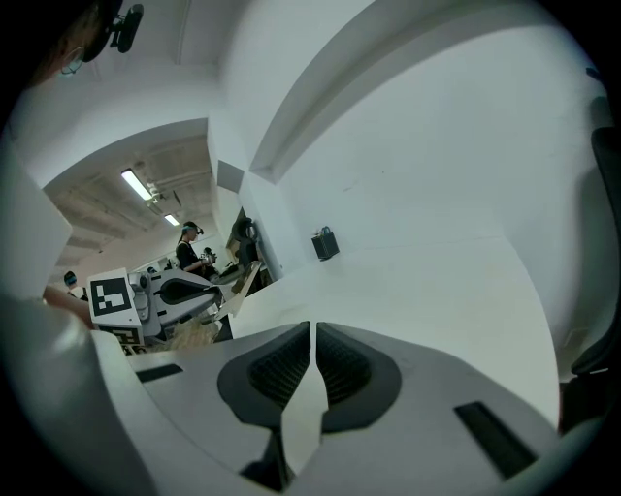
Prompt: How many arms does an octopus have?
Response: An octopus has eight arms.

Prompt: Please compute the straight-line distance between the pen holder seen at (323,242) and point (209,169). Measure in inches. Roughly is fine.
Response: 137

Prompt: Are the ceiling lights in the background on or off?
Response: They are on.

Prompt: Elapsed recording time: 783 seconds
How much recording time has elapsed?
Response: The elapsed recording time is 783 seconds.

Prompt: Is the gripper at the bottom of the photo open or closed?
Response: Closed, or nearly closed.

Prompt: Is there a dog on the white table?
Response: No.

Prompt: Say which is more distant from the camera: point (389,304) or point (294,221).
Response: point (294,221)

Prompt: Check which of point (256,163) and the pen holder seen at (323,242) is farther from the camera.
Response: point (256,163)

